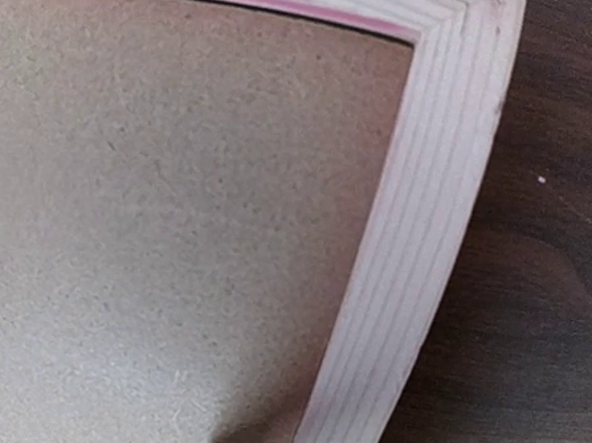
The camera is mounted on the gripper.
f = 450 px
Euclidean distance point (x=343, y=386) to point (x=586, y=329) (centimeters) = 5.6
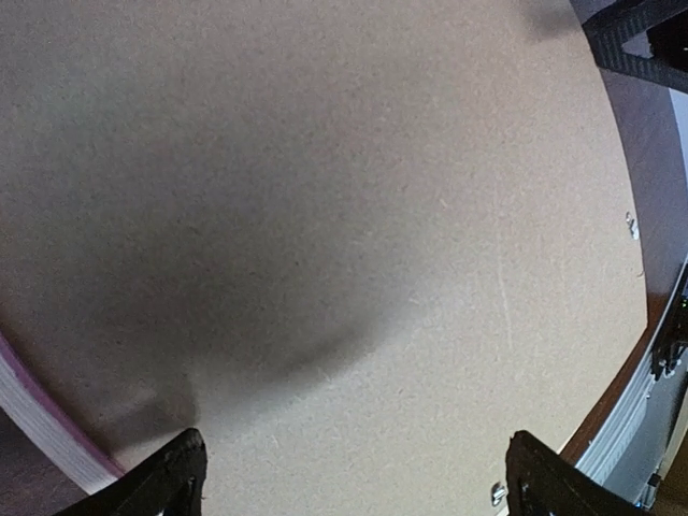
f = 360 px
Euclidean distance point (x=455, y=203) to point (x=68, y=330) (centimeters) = 14.3
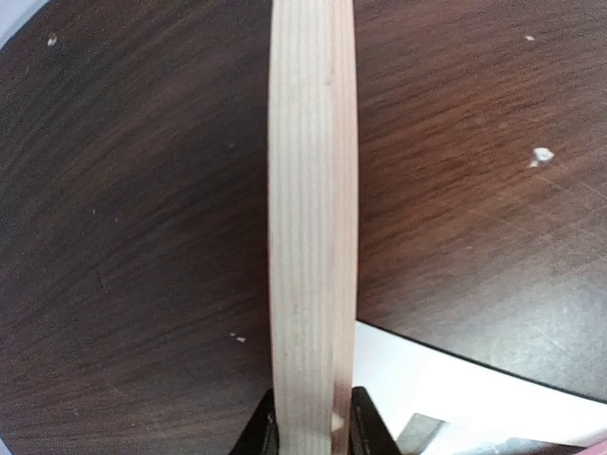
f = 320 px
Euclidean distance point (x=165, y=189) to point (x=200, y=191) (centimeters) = 1.3
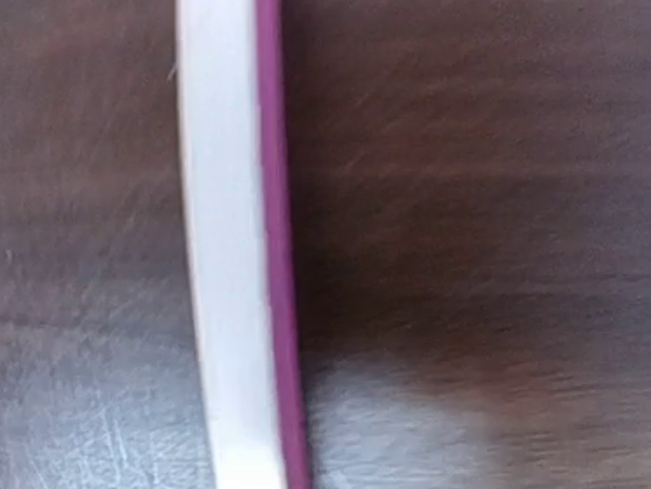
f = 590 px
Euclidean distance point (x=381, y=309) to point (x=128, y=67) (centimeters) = 8.3
